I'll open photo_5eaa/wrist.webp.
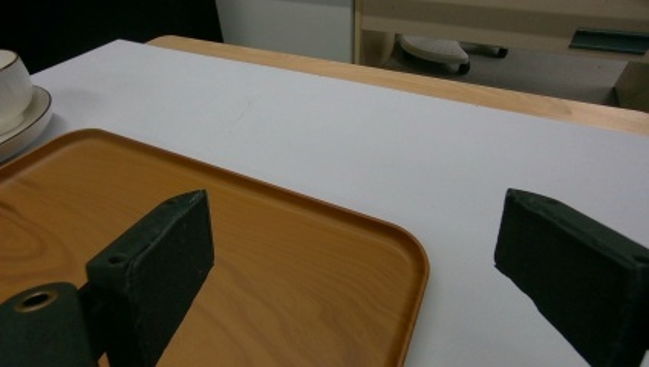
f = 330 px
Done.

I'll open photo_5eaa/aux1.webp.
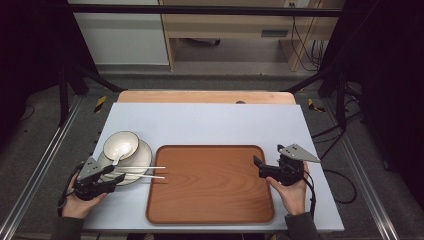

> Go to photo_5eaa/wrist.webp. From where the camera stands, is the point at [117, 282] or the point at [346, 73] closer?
point at [117, 282]
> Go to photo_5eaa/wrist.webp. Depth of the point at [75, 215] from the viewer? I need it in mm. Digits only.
269
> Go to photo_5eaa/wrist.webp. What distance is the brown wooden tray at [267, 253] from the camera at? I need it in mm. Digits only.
235
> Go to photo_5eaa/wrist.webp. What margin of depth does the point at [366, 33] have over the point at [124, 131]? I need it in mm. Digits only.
1074
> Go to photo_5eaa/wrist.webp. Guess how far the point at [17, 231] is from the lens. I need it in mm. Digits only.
258
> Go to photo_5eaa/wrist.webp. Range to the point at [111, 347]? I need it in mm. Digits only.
62
